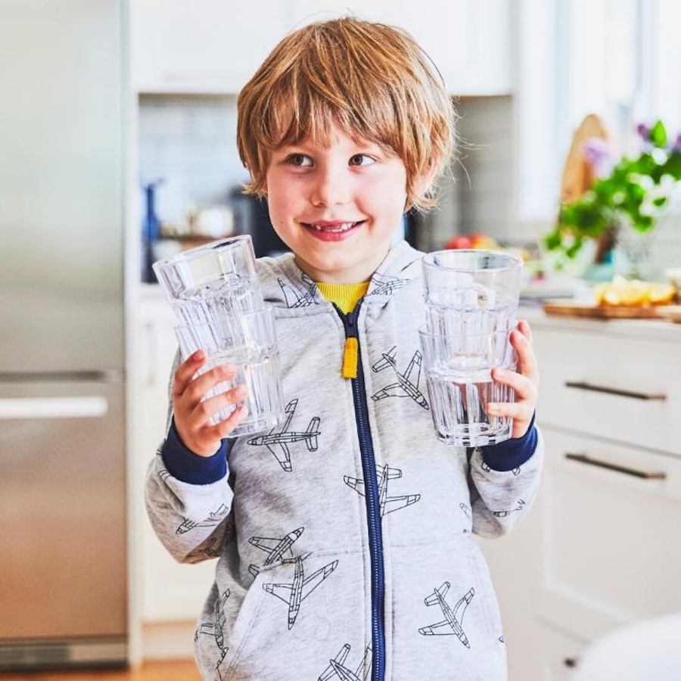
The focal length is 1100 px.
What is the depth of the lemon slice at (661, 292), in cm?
196.4
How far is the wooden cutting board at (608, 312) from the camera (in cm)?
194.5
